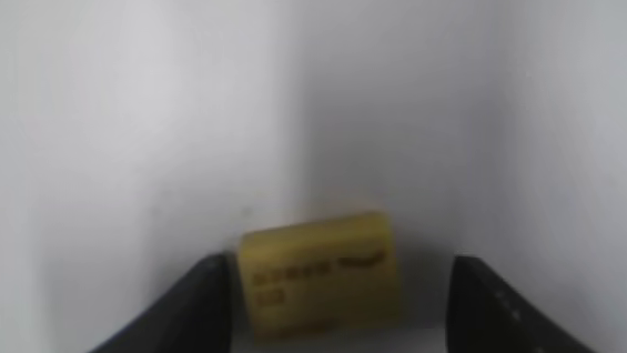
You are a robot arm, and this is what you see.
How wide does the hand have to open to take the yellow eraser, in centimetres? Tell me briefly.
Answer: Roughly 2.3 cm.
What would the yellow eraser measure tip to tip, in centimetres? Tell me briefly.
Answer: Approximately 3.3 cm.
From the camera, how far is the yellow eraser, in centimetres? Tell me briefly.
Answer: It's about 11.6 cm away.
